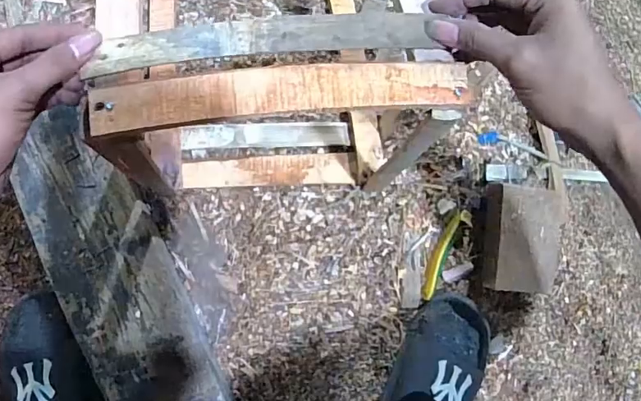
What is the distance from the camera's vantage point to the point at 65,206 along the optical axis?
1.434 ft

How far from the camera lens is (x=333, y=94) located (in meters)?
0.297

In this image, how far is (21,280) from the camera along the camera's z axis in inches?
19.14

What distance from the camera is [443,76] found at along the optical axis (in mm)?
312

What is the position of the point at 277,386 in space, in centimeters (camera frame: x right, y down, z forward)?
(-4.6, 20.6, 53.5)

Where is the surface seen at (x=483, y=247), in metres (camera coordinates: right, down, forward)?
(0.188, 0.048, 0.559)

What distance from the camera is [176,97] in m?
0.281

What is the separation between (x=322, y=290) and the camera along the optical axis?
55.0 centimetres

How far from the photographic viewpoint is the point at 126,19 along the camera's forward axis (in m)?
0.291

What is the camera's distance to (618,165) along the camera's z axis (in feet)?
0.872

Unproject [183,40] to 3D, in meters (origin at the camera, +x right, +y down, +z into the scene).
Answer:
(-0.079, -0.099, 0.288)

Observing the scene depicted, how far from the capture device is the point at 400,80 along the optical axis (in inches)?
12.07

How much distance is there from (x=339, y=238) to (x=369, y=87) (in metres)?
0.269
